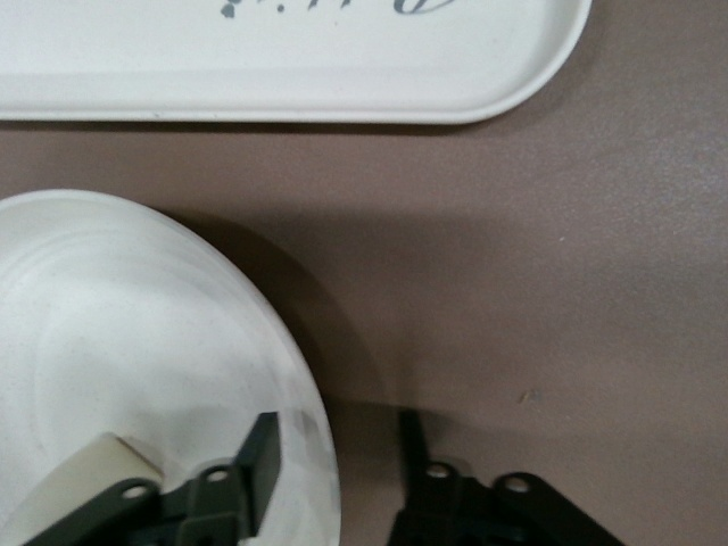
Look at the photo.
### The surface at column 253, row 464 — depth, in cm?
12.4

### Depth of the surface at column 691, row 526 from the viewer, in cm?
13.7

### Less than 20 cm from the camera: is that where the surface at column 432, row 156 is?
yes

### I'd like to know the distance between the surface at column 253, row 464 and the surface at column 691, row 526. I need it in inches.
5.4

